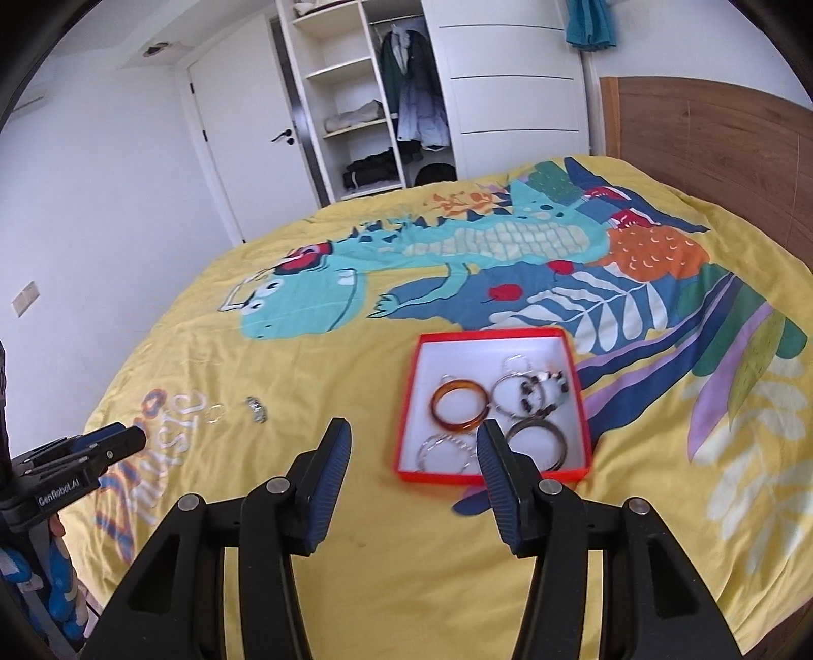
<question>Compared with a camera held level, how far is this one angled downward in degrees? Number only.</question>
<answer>39</answer>
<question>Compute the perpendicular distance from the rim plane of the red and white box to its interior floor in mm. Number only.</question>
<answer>27</answer>
